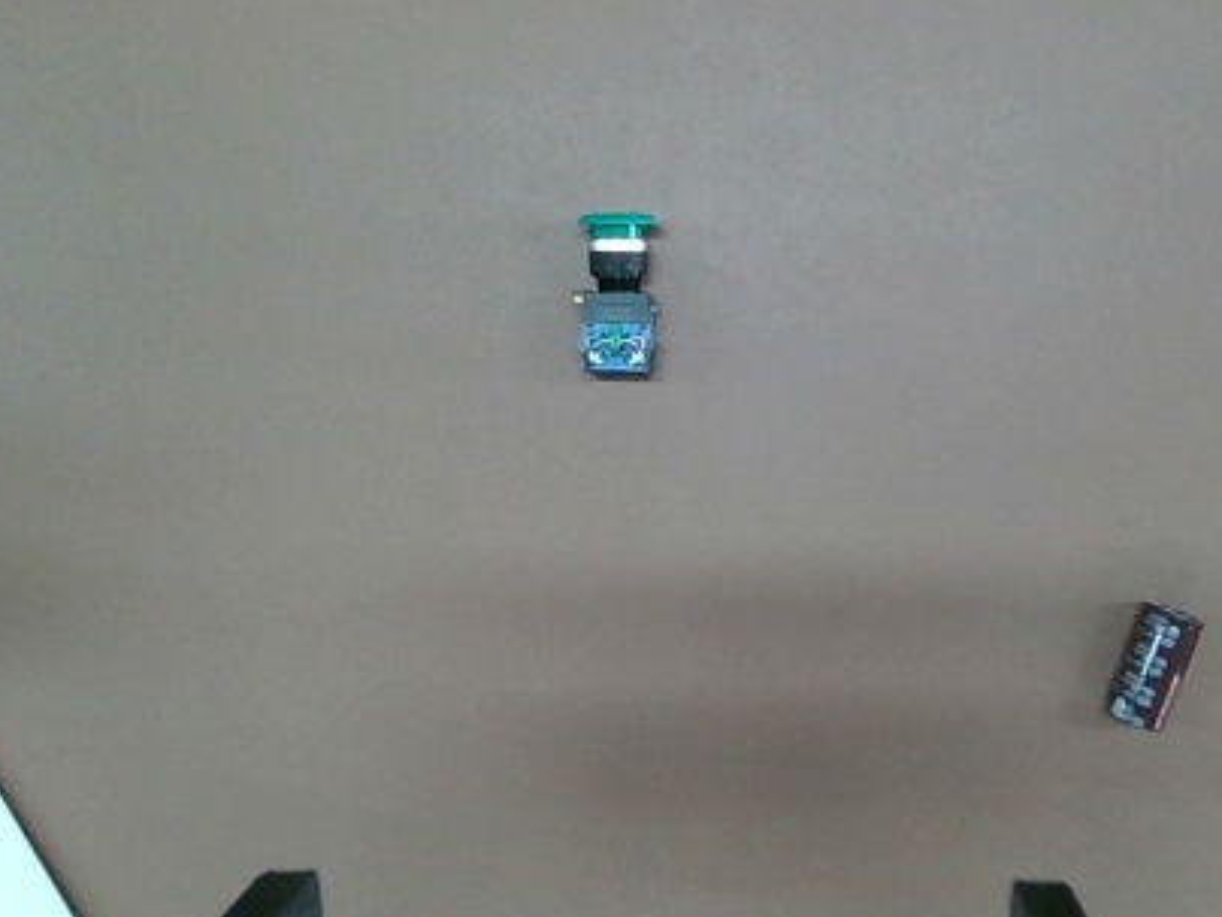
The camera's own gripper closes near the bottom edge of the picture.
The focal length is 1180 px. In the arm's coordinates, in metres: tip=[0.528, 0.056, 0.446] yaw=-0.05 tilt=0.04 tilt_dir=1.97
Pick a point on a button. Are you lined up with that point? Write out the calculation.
Button: pixel (615, 298)
Spot straight below the gripper: (740, 525)
Offset right in the image ≈ -0.059 m
Offset up in the image ≈ 0.116 m
Image right, in the arm's axes = (cos(yaw), sin(yaw)) = (cos(-0.05), sin(-0.05)) = (0.999, -0.050)
Image up, in the arm's axes = (-sin(yaw), cos(yaw)) = (0.050, 0.999)
Move = offset right × image right + offset up × image up = -0.059 × (0.999, -0.050) + 0.116 × (0.050, 0.999) = (-0.053, 0.119) m
New position = tip + move = (0.528, 0.056) + (-0.053, 0.119) = (0.475, 0.175) m
Length of the move = √((-0.053)² + 0.119²) = 0.130 m
Lined up (within 0.02 m)? 0.130 ≥ 0.02, so no
